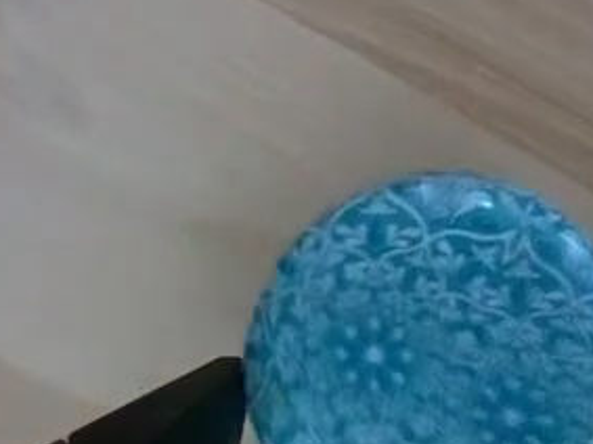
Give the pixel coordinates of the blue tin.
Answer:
(438, 367)

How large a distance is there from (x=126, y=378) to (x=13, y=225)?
1.62 inches

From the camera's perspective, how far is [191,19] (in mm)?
144

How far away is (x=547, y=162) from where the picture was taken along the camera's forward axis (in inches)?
5.27

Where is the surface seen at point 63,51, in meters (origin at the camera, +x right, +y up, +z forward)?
(-0.047, 0.035, 0.150)

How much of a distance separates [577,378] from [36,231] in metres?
0.116

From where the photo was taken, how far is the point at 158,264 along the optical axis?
5.94 inches

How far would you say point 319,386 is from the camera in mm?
105

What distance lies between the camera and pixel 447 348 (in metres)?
0.101

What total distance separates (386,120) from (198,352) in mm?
65

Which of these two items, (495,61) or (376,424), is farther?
(495,61)

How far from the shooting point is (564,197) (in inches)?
5.27

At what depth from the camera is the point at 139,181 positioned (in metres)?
0.150

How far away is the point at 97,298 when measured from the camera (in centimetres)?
15.4

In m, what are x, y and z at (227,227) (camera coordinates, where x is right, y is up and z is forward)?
(-0.014, -0.001, 0.147)

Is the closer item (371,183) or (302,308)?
(302,308)

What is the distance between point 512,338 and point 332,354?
2.8cm
